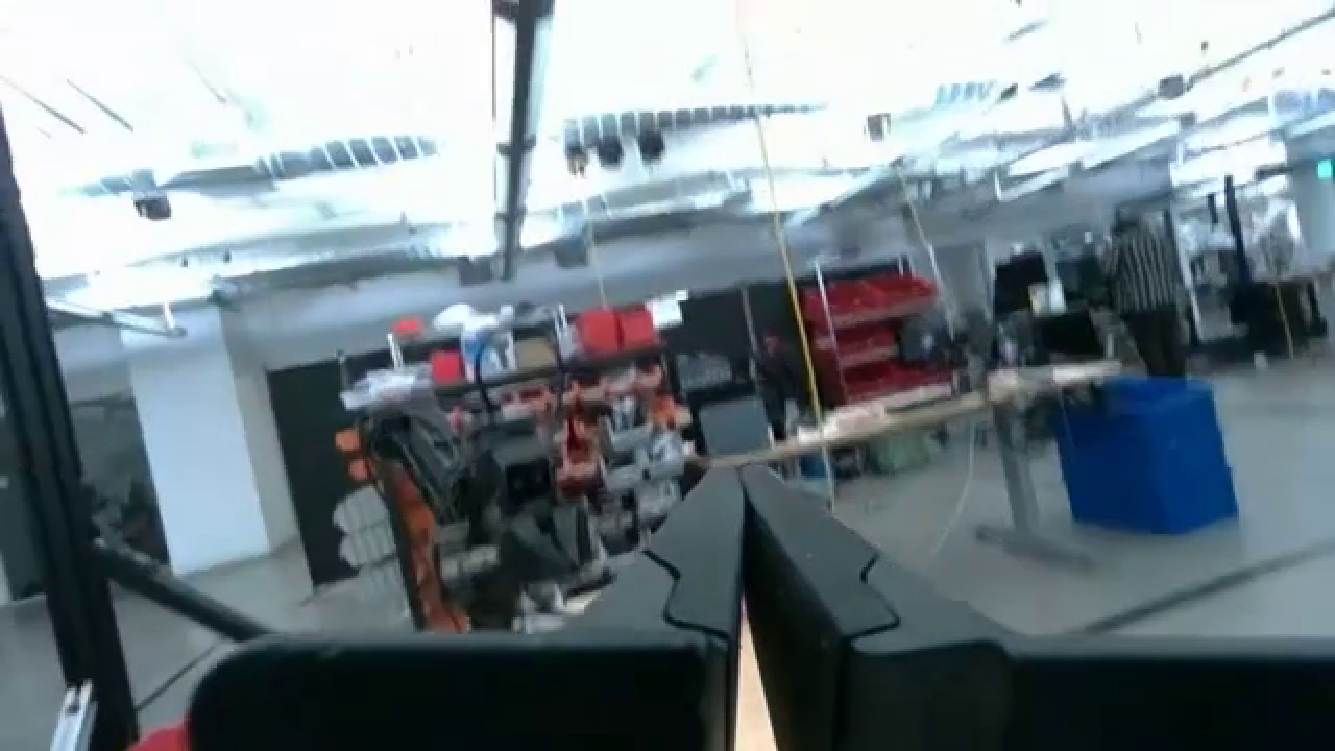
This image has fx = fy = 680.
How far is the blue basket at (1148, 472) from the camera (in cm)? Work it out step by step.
Real span ~ 66.9 cm
Opposite edges: (1125, 379), (1161, 533)
Span in pixels = sqrt((1161 - 1125)**2 + (533 - 379)**2) = 158 px
Distance from the camera = focal length * real span / span in pixels = 680 * 66.9 / 158 = 287.9 cm
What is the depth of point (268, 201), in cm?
414.3
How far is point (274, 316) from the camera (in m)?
4.457
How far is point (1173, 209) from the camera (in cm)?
493.5
